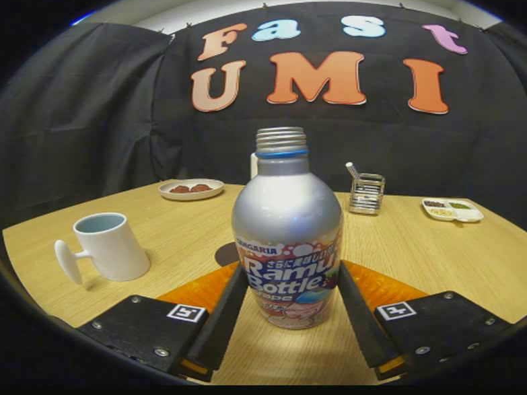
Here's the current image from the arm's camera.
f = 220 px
Between the small divided dish located at 452,208 and the table located at 454,253, the one that lies farther from the camera is the small divided dish.
For the bottle located at 287,233, the width is 0.06 metres.
The orange coaster located at 388,286 and the table located at 454,253 are 0.30 metres apart.
Between the orange coaster located at 388,286 and the cup located at 110,247, the more distant from the lens is the cup.
